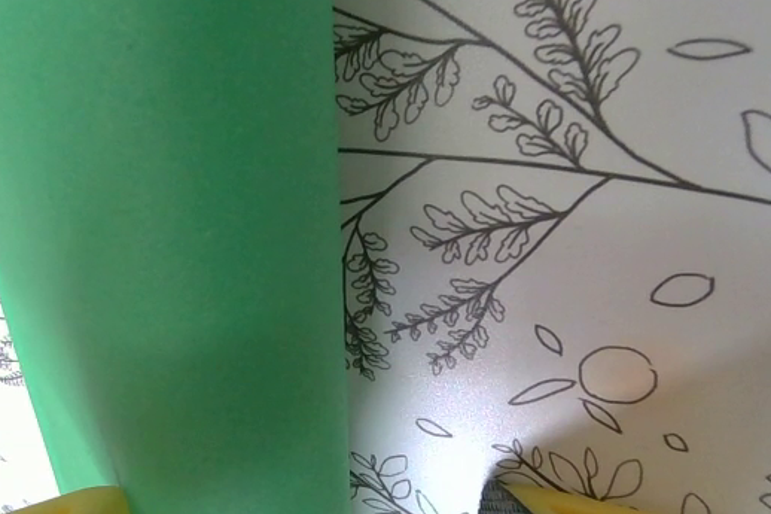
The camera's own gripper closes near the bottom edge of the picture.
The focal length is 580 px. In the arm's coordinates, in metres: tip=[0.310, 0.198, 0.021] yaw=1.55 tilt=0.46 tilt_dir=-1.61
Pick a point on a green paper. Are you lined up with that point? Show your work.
Green paper: at (131, 79)
Spot straight below the gripper: (310, 508)
Gap right in the picture ≈ -0.015 m
Gap up in the picture ≈ 0.066 m
Picture right, in the arm's axes = (cos(yaw), sin(yaw)) = (cos(1.55), sin(1.55)) = (0.021, 1.000)
Picture up, in the arm's axes = (-sin(yaw), cos(yaw)) = (-1.000, 0.021)
Move = gap right × picture right + gap up × picture up = -0.015 × (0.021, 1.000) + 0.066 × (-1.000, 0.021) = (-0.066, -0.014) m
Goal = tip + move = (0.310, 0.198) + (-0.066, -0.014) = (0.244, 0.184) m
Distance to move = √((-0.066)² + (-0.014)²) = 0.067 m
Lined up (within 0.02 m)? 0.067 ≥ 0.02, so no
